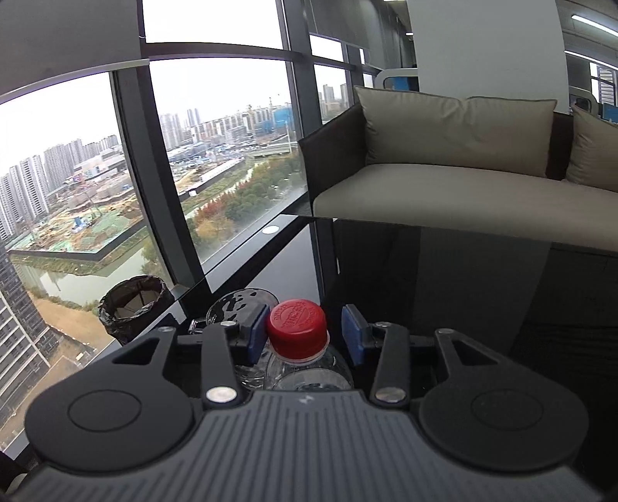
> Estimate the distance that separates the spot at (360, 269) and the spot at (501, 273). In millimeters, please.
277 mm
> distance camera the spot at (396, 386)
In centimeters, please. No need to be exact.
6 cm
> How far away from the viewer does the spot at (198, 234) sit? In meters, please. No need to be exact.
1.42 m
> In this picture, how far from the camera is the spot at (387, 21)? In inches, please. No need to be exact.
166 in
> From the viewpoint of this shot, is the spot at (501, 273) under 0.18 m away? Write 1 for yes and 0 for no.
0
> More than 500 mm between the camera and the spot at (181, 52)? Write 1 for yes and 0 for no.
1
